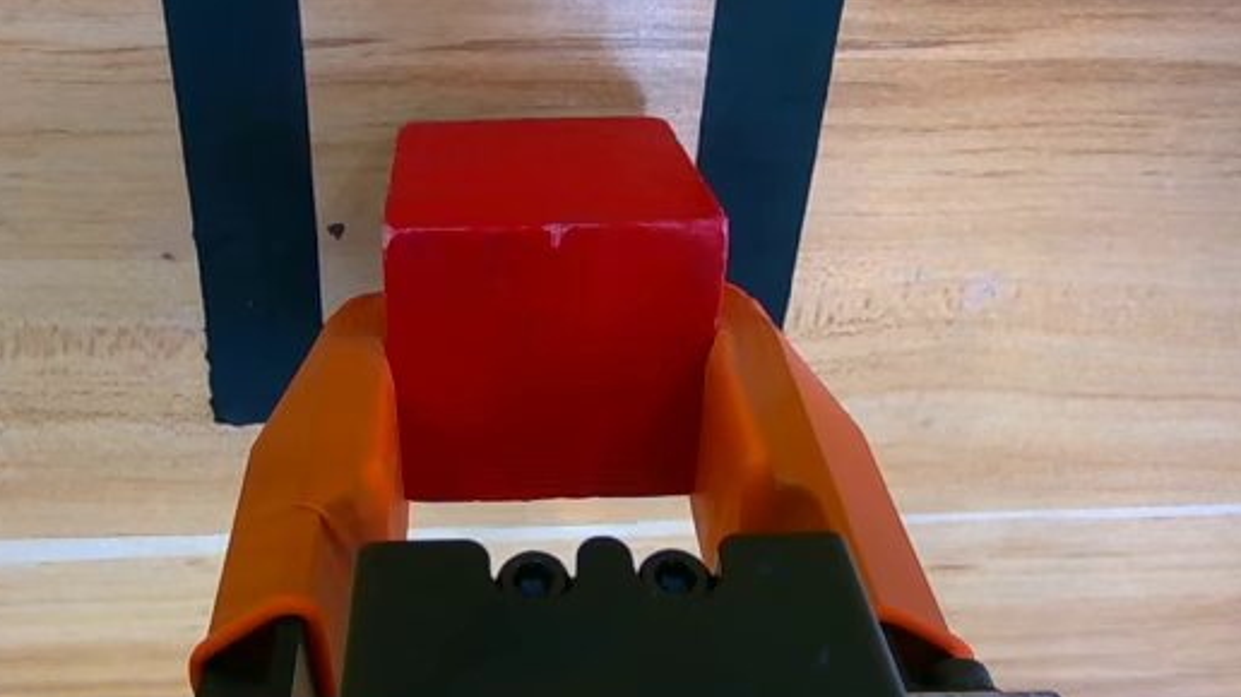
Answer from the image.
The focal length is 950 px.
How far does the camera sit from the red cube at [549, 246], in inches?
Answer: 4.2 inches
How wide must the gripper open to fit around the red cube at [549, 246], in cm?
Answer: 3.9 centimeters
